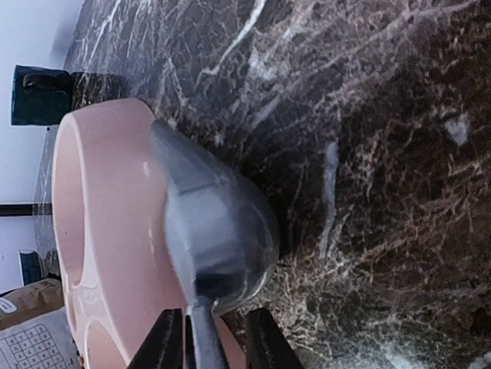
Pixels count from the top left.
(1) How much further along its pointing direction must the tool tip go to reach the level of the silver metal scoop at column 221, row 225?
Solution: 2.6 cm
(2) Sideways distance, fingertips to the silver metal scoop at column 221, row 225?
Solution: right by 0.2 cm
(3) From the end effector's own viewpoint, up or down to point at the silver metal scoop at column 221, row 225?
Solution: up
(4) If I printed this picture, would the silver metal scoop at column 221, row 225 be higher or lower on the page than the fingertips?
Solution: higher
